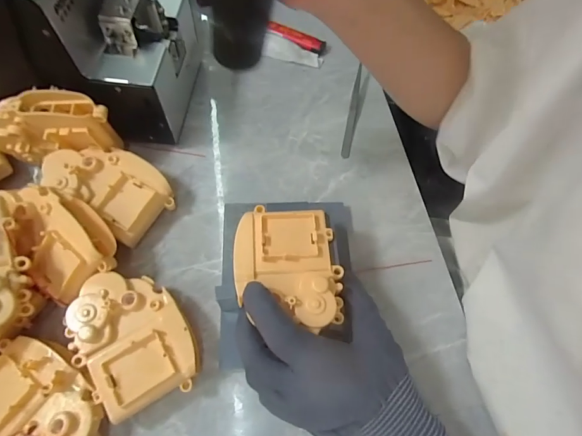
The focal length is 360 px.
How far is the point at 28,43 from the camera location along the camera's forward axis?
10.18 inches

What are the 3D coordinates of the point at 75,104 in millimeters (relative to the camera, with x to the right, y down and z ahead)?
(-178, -94, 296)

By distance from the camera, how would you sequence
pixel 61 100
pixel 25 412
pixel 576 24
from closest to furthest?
pixel 576 24, pixel 25 412, pixel 61 100

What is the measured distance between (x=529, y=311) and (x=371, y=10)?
0.738 feet

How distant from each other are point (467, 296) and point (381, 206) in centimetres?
10.7

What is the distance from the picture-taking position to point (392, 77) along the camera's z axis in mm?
269

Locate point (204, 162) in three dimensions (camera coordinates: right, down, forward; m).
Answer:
(-0.085, -0.055, 0.354)

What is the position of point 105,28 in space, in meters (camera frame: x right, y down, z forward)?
(-0.151, -0.155, 0.292)

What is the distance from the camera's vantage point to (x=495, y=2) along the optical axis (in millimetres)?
595

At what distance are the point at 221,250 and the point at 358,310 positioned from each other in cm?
13.2

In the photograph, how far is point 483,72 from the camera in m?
0.258

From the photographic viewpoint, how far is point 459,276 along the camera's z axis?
1.110 ft

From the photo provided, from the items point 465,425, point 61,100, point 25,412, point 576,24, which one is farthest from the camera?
point 61,100

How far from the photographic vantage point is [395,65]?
0.844 feet

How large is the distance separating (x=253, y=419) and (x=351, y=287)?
11.9 cm

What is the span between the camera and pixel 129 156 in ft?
1.034

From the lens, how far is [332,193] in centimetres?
34.6

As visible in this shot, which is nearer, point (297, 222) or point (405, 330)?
point (297, 222)

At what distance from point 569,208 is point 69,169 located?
360mm

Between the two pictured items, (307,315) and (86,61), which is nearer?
(307,315)

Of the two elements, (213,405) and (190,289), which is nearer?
(213,405)

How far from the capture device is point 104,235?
0.279 metres

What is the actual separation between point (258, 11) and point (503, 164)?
7.67 inches
